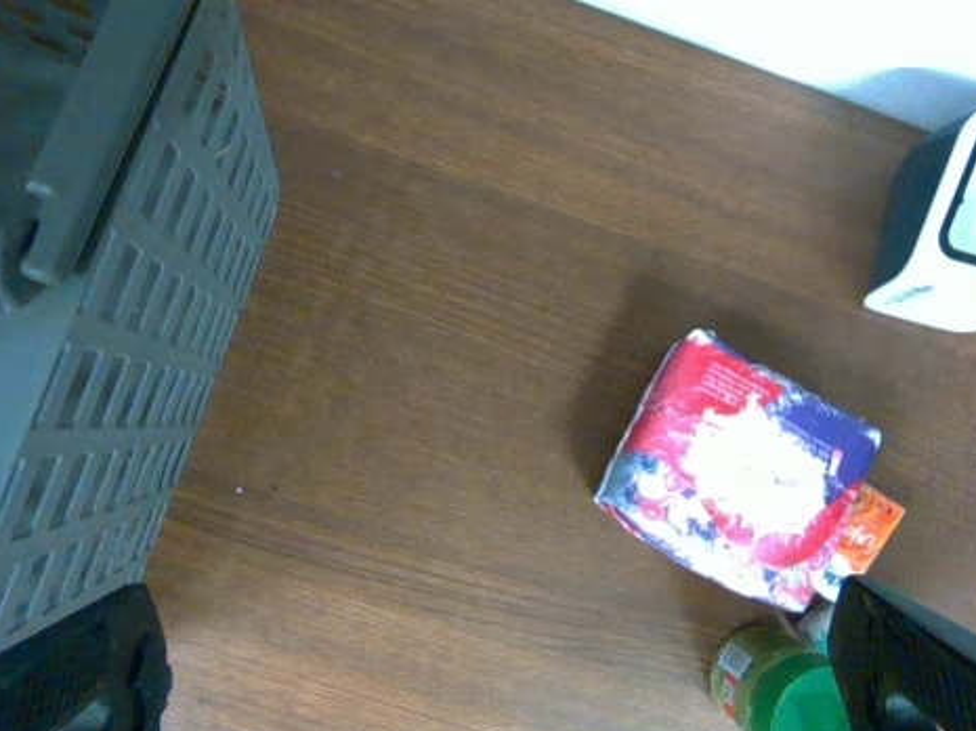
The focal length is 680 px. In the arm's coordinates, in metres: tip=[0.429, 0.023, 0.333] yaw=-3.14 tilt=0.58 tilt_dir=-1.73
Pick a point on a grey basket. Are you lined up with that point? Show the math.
Grey basket: at (53, 164)
Going straight down, the gripper lands at: (446, 493)
Offset right in the picture: about -0.106 m
Offset up in the picture: about 0.094 m
Picture right, in the arm's axes = (cos(yaw), sin(yaw)) = (cos(-3.14), sin(-3.14)) = (-1.000, -0.002)
Picture up, in the arm's axes = (-sin(yaw), cos(yaw)) = (0.002, -1.000)
Move = offset right * picture right + offset up * picture up = -0.106 * (-1.000, -0.002) + 0.094 * (0.002, -1.000) = (0.106, -0.094) m
New position = tip + move = (0.429, 0.023) + (0.106, -0.094) = (0.535, -0.071) m
Distance to move = sqrt(0.106^2 + (-0.094)^2) = 0.142 m
Lined up (within 0.02 m)? 0.142 >= 0.02, so no
